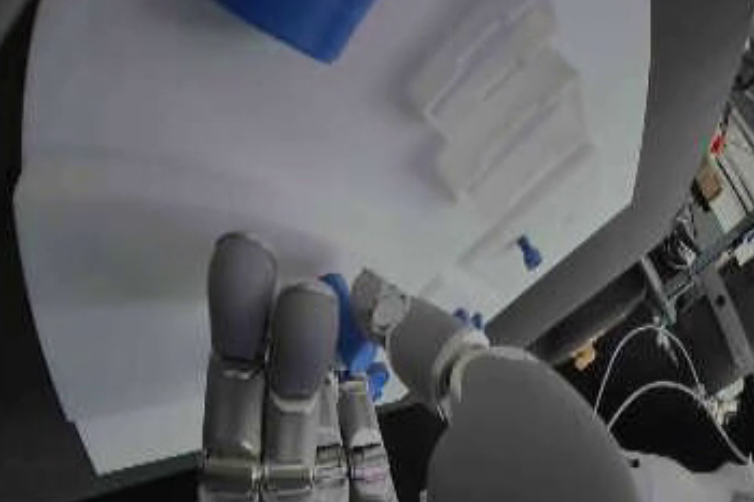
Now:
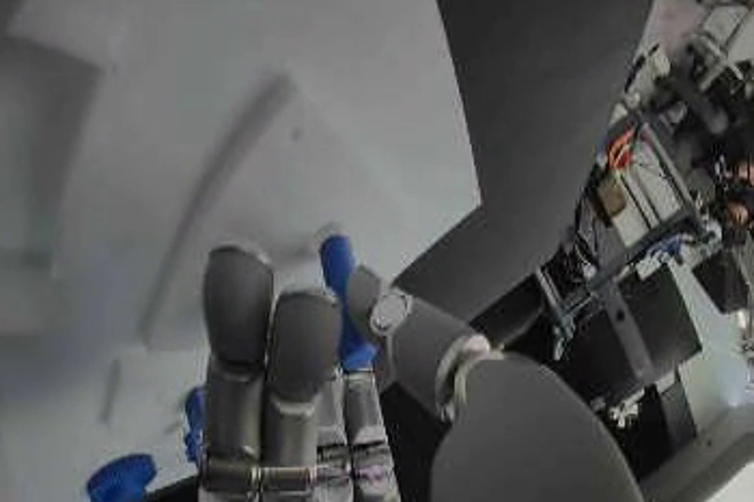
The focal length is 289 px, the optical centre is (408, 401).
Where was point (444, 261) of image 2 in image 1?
[595, 244]
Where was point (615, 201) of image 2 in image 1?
[711, 185]
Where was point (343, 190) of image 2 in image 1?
[578, 196]
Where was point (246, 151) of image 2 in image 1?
[561, 172]
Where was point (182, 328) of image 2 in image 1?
[482, 262]
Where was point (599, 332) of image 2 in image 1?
[701, 319]
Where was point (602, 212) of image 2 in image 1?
[699, 196]
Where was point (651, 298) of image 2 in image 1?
[750, 285]
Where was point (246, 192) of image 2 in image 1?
[551, 191]
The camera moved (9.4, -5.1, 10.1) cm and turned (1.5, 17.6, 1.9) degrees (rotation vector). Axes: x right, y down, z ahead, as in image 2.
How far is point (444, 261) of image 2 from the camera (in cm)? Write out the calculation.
Match in image 1: (595, 244)
Lens distortion: too large to triangulate
Depth ≈ 25.9 cm
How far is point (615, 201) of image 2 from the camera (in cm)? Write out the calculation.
Match in image 1: (711, 185)
Lens distortion: too large to triangulate
Depth ≈ 80.8 cm
